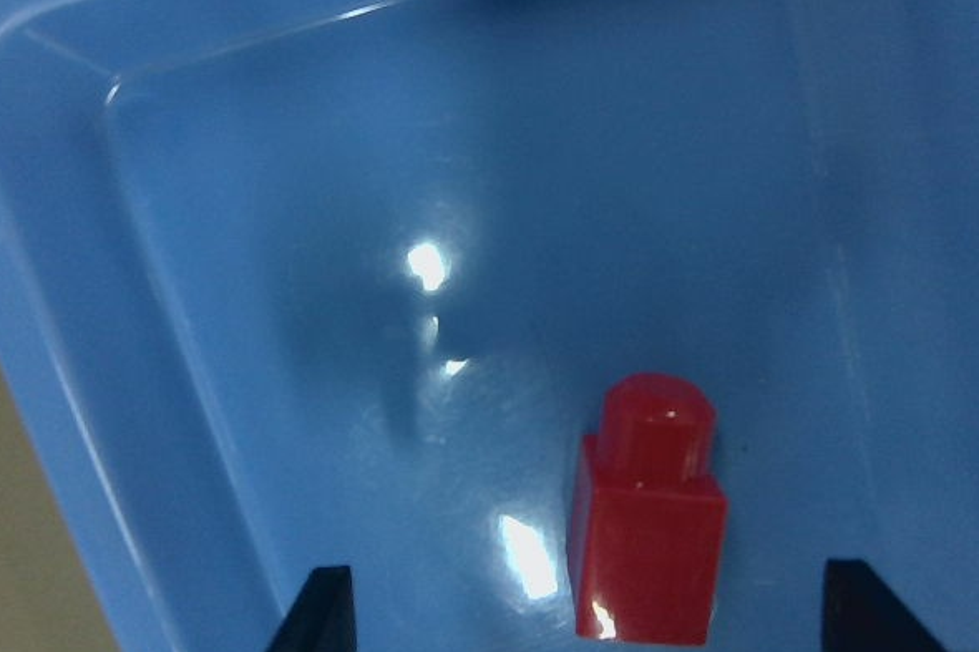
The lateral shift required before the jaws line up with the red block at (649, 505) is 0.6 inches right.
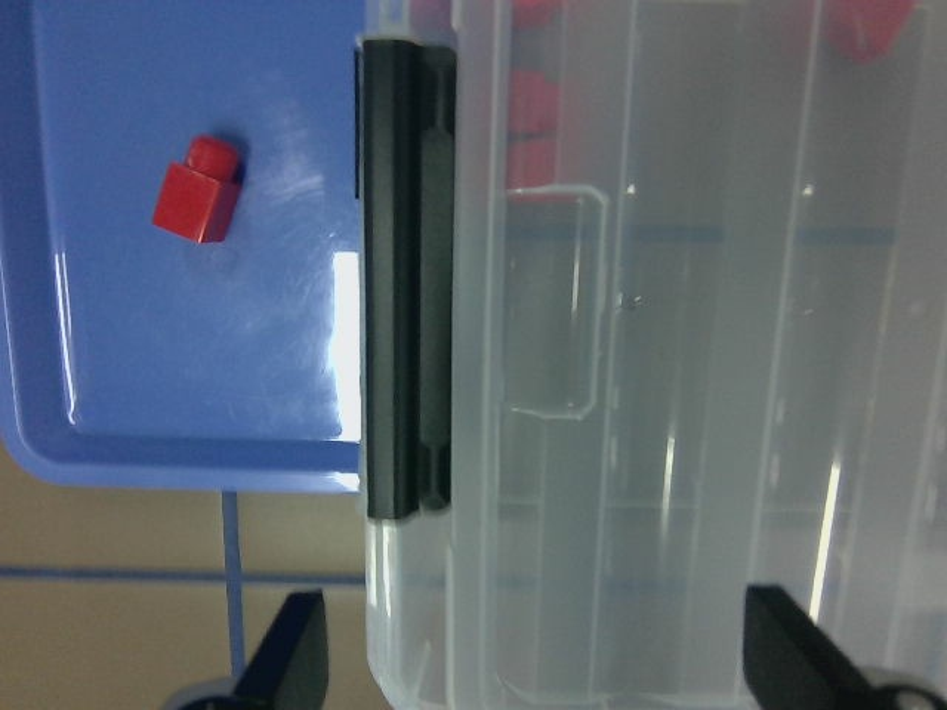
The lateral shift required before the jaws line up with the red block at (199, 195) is 6.7 inches left.
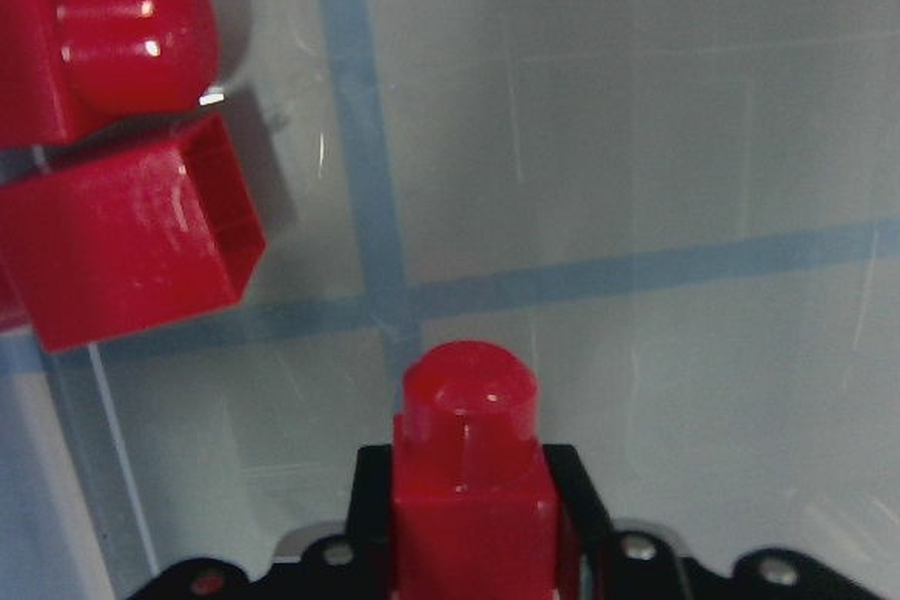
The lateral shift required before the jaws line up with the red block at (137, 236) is 2.3 inches left.
